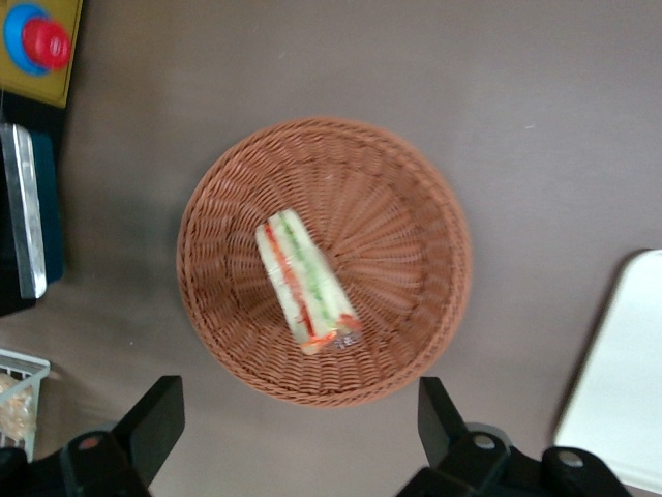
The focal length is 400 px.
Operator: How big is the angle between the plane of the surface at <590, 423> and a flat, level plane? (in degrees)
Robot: 1 degree
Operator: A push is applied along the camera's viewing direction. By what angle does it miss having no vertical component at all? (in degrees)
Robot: 79 degrees
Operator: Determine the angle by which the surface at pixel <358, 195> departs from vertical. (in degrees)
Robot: 86 degrees
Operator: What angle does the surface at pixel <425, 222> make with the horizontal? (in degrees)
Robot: 60 degrees
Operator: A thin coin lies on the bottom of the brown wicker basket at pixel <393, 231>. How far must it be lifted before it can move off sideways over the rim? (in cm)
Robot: 4.3cm
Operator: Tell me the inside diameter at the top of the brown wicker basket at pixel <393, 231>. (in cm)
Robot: 27.4cm
